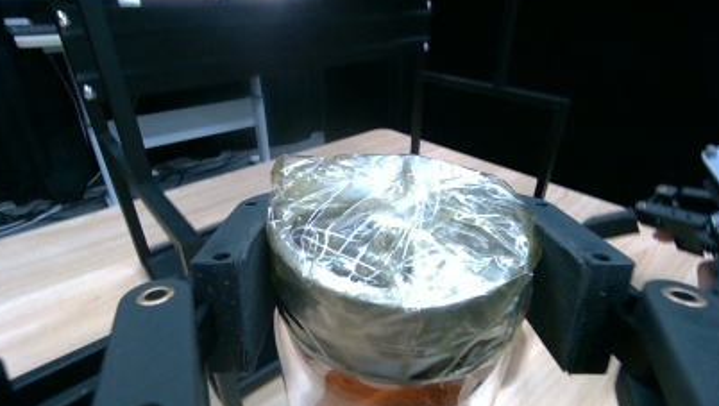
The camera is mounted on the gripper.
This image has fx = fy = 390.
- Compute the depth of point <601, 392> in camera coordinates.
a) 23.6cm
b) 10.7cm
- a)
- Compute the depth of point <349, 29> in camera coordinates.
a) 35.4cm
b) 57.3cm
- a)
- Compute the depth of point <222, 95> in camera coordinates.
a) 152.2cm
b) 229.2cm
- a)
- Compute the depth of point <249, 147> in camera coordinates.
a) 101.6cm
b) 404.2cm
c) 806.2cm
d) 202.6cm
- d)
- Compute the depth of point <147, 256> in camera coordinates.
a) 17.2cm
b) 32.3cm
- b)
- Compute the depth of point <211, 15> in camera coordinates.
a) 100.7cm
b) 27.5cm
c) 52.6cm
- b)
